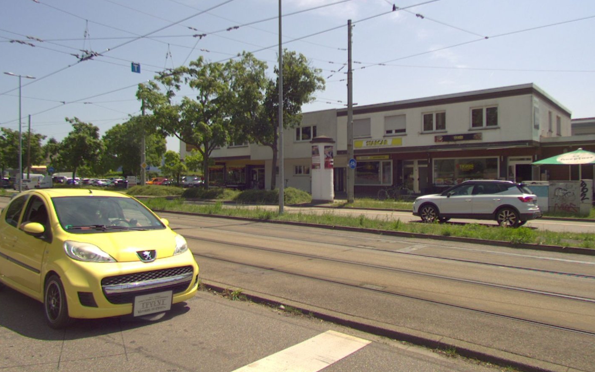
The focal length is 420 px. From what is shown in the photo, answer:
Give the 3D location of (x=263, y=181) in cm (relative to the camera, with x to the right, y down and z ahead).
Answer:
(-349, -50, 4357)

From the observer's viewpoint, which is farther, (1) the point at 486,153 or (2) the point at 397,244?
(1) the point at 486,153

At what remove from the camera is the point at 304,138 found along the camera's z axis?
39409 mm

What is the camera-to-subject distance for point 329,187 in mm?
26551

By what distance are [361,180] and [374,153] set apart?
2768 millimetres

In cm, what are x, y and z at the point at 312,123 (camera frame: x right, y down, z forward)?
(125, -515, 3541)

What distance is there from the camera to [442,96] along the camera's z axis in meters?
28.3

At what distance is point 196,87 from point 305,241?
2464 cm

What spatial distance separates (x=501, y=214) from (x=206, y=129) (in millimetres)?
22481

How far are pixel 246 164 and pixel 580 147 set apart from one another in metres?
28.7

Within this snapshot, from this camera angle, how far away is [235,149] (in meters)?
42.0

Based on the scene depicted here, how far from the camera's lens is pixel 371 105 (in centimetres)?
3180

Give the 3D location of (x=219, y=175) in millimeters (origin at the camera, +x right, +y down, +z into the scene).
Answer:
(-9192, -1254, 49154)

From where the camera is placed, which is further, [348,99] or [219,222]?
[348,99]

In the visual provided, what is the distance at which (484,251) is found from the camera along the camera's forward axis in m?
9.27

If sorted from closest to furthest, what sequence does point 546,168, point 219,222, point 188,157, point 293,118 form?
point 219,222
point 546,168
point 293,118
point 188,157

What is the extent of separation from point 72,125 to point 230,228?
164 ft

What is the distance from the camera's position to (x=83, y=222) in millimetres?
6072

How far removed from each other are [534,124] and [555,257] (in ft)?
63.4

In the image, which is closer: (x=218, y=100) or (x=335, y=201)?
(x=335, y=201)

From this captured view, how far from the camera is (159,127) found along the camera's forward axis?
34.6m

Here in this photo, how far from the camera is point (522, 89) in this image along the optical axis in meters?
25.2

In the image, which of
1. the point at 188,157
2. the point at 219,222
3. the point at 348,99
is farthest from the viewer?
the point at 188,157
